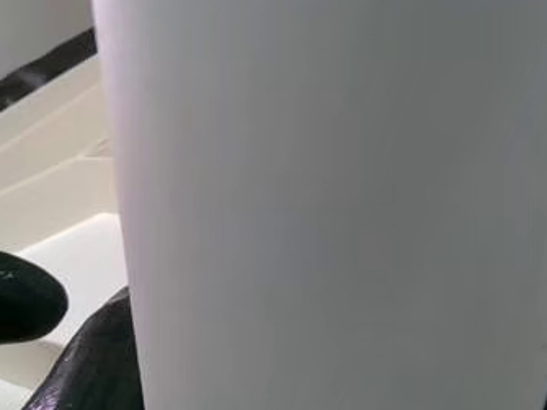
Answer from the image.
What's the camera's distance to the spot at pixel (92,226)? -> Roughly 32.6 cm
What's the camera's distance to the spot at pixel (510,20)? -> Roughly 4.7 cm
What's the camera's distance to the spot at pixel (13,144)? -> Roughly 37.4 cm
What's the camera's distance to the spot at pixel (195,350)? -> Roughly 5.3 cm
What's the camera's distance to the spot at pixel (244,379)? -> Roughly 5.2 cm
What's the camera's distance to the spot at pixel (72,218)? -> Roughly 33.6 cm
